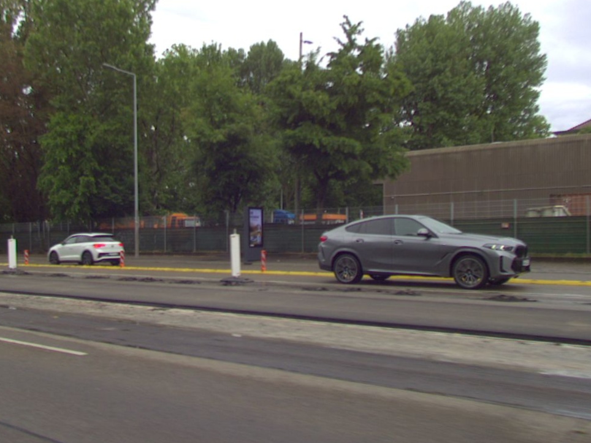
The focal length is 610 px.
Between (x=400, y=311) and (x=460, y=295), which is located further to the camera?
(x=460, y=295)

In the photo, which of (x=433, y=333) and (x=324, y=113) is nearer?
(x=433, y=333)

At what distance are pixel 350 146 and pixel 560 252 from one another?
357 inches

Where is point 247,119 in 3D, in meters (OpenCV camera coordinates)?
(-2.74, -5.62, 34.76)

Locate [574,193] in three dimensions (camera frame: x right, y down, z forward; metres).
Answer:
(18.22, -1.80, 43.59)

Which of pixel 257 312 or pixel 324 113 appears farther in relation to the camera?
pixel 324 113

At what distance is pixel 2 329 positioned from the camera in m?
9.16

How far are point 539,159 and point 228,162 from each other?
2358cm

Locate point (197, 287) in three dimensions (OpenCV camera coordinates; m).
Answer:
(-2.47, 1.61, 15.11)

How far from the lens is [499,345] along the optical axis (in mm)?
7866

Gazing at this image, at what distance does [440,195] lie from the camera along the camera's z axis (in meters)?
48.6

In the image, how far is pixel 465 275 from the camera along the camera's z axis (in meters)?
14.2

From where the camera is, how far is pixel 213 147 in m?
31.8

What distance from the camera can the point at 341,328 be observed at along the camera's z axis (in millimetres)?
9354

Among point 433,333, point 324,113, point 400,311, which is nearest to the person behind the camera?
point 433,333

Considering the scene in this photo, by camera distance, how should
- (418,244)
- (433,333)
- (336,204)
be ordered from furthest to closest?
1. (336,204)
2. (418,244)
3. (433,333)

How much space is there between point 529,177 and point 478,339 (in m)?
39.4

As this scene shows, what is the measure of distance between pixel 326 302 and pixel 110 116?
130 ft

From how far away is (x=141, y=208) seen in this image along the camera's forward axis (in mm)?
39255

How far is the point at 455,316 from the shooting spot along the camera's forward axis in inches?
389

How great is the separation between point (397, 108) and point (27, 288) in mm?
18892

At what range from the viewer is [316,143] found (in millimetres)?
27278

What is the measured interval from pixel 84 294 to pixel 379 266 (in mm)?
7076
